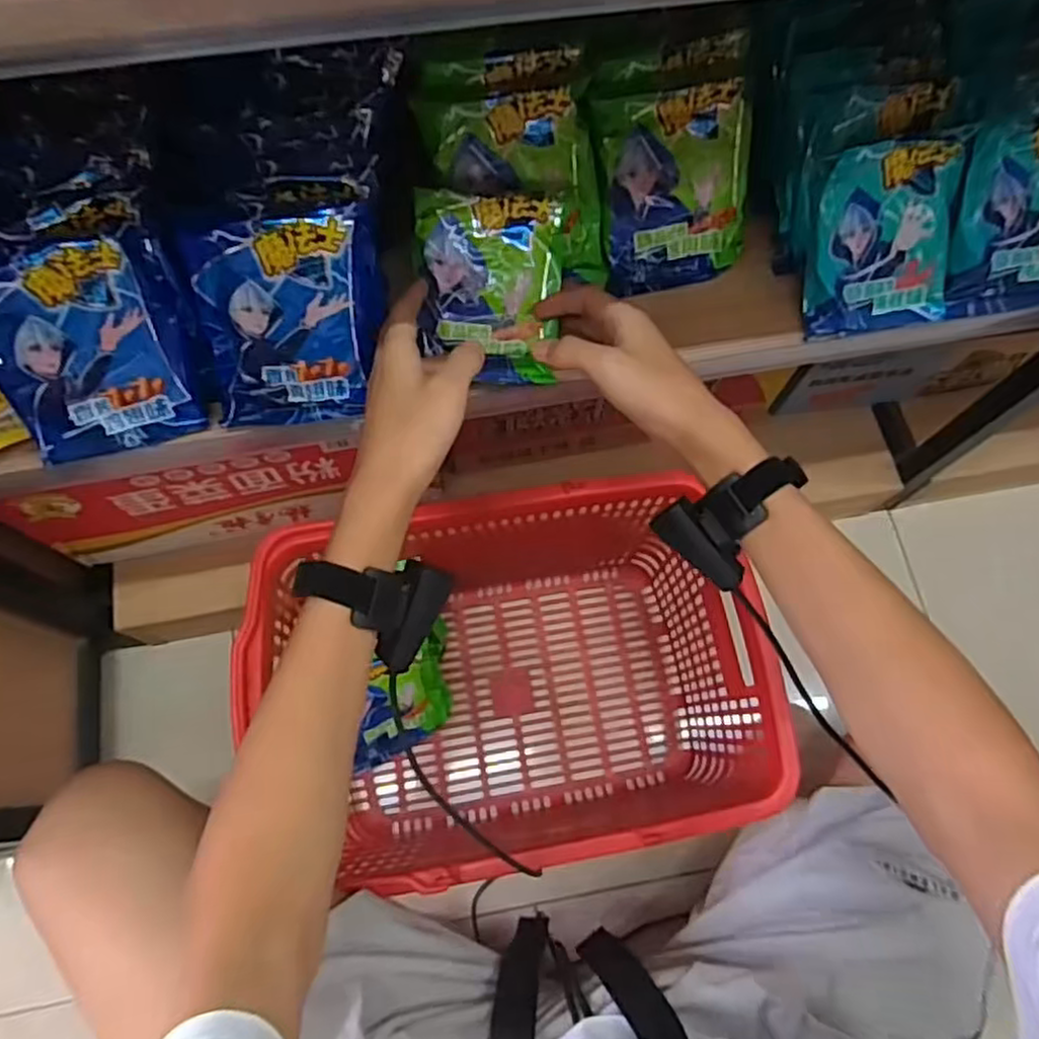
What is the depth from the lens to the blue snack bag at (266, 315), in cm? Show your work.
Opposite edges: (279, 217), (279, 425)
True span parallel to the image plane ≈ 14.9 cm
Span in pixels = 425 - 217 = 208 px
Focal length ≈ 720 px
Distance = focal length · true span / span in pixels = 720 · 14.9 / 208 = 51.6 cm
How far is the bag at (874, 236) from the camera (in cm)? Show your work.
Opposite edges: (893, 141), (867, 333)
True span parallel to the image plane ≈ 15.3 cm
Span in pixels = √((893 - 867)² + (333 - 141)²) = 194 px
Distance = focal length · true span / span in pixels = 720 · 15.3 / 194 = 56.8 cm
